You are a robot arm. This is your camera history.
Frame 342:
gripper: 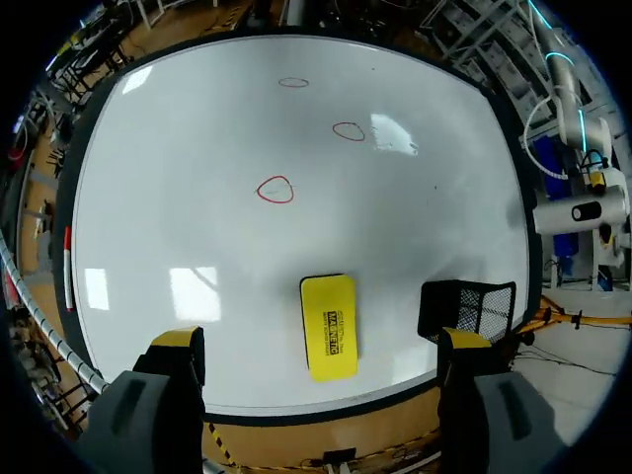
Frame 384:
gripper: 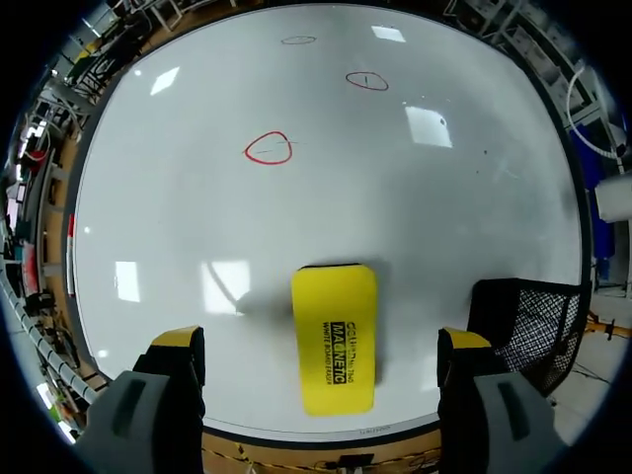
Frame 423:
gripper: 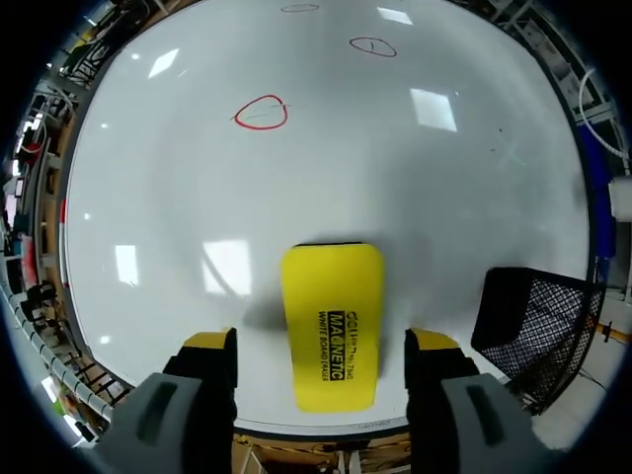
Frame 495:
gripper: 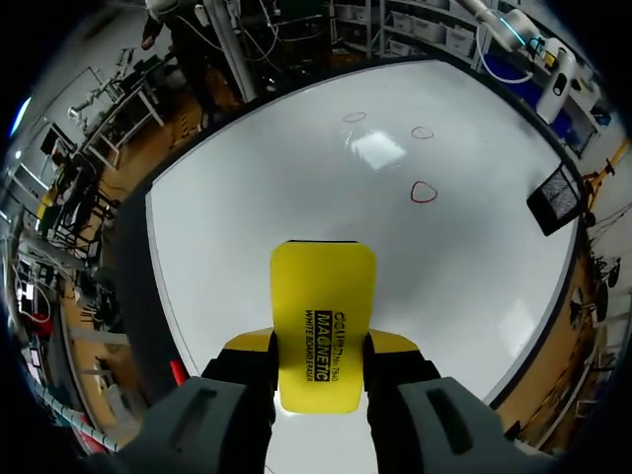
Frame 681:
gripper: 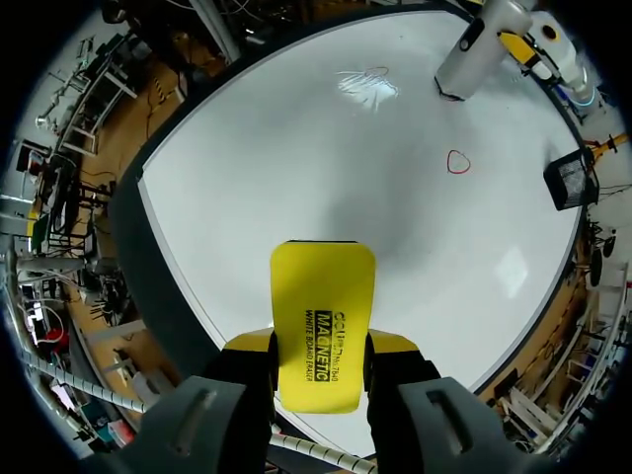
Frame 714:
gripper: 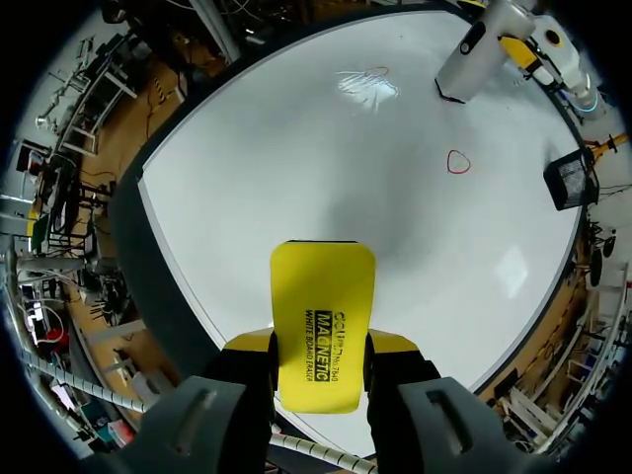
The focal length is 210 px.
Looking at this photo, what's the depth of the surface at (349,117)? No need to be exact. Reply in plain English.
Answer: 0.21 m.
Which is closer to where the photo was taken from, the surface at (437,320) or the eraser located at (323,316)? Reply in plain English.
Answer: Looks like the eraser located at (323,316).
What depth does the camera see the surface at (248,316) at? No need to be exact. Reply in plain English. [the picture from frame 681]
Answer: The camera is 0.21 m from the surface at (248,316).
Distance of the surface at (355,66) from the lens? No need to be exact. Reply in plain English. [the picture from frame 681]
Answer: 0.21 m.
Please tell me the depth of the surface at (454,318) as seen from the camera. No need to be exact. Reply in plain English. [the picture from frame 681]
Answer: Looks like 0.19 m.
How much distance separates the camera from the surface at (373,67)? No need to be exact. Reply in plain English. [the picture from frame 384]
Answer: Somewhere near 0.15 m.
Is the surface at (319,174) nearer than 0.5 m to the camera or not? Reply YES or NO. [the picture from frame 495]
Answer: YES.
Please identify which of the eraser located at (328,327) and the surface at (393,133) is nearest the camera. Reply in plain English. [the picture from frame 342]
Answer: The eraser located at (328,327) is closest.
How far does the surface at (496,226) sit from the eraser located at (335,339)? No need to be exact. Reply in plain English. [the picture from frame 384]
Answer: It's about 0.17 m.
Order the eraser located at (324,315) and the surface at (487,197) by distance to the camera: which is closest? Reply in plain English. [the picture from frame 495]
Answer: The closer one is the eraser located at (324,315).
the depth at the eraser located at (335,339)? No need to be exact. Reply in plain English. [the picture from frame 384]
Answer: The eraser located at (335,339) sits about 0.11 m away.
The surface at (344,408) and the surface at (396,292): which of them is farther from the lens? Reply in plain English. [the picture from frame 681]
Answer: The surface at (396,292) is more distant.
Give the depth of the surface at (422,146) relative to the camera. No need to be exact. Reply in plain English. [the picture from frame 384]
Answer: The camera is 0.15 m from the surface at (422,146).
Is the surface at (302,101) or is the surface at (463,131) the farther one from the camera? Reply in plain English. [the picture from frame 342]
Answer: Probably the surface at (463,131).
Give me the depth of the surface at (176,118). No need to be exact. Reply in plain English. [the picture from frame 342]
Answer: Depth: 0.19 m.
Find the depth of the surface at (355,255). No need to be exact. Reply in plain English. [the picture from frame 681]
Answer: Somewhere near 0.09 m.
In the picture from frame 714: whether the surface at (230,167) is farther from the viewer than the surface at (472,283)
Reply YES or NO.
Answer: YES.
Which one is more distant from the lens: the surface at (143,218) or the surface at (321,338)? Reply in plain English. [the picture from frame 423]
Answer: I think the surface at (143,218).
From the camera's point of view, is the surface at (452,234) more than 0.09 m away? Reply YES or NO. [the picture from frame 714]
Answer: YES.
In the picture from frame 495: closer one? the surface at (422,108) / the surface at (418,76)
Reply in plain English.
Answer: The surface at (422,108) sits closer.
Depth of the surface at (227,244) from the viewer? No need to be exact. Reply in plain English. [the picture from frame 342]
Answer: 0.20 m or so.
